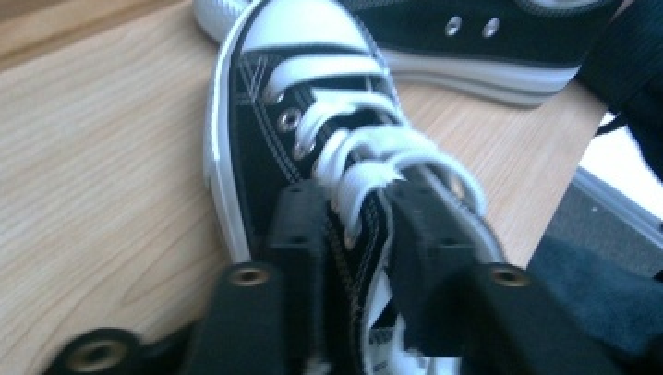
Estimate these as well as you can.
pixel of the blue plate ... Not in view.
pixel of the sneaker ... 331,165
